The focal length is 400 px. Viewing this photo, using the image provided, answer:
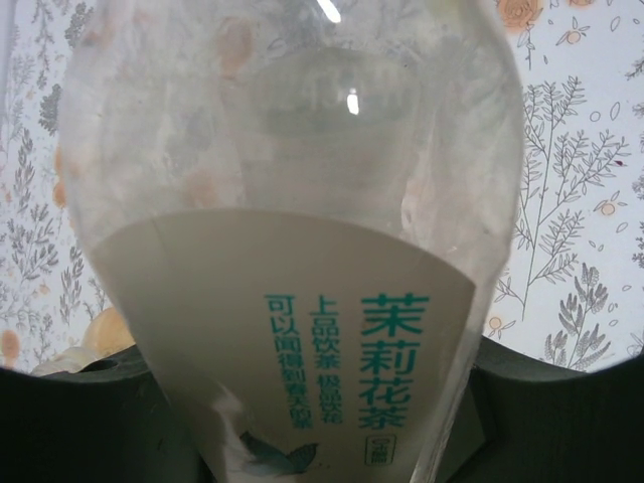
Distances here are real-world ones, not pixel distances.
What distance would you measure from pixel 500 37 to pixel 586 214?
0.459ft

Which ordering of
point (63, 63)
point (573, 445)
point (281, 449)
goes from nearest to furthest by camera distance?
point (573, 445)
point (281, 449)
point (63, 63)

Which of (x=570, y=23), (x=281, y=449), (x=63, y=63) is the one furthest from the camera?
(x=63, y=63)

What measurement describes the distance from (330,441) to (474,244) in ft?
0.78

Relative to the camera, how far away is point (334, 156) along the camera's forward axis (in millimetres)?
319

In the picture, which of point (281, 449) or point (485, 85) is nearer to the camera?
point (281, 449)

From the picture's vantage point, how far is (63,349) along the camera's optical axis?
47.5cm

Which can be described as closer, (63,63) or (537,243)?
(537,243)

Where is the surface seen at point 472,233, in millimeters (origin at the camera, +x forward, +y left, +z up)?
(297, -116, 6)

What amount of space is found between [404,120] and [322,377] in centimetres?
26.9

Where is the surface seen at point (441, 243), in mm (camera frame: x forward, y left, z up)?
(300, -94, 0)

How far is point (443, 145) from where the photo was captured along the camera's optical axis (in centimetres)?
30.3

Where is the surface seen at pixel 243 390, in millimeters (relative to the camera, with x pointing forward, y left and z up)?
(87, 17, -33)

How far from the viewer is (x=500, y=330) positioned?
29.0 centimetres

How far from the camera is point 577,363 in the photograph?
272 mm

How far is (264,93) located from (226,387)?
27.6 centimetres

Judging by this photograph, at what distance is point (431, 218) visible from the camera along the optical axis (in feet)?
1.00

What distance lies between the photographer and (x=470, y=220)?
297 millimetres

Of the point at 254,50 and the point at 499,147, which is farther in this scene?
the point at 254,50

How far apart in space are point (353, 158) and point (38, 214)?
1.346 feet

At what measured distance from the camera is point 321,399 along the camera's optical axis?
0.09 m

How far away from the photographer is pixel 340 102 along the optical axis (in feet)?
1.04

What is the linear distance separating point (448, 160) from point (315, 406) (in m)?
0.26
